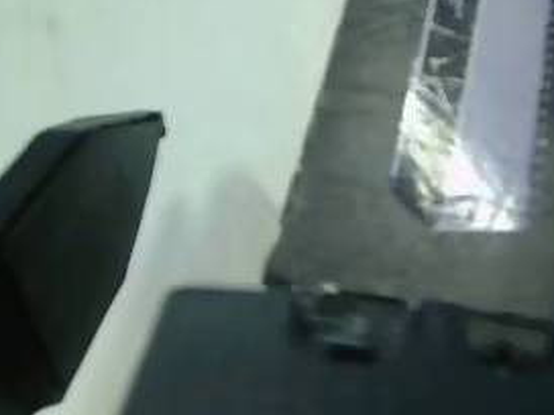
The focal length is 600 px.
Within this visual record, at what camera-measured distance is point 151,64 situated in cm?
14.7

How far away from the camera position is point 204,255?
0.399 ft

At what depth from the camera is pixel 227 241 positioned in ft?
0.400

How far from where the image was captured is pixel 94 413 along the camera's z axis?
0.114 meters

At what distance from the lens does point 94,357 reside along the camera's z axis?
11.8cm

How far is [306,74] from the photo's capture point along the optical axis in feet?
0.442

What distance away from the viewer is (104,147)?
0.094 m

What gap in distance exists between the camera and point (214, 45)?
145mm

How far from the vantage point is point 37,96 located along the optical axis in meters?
0.151
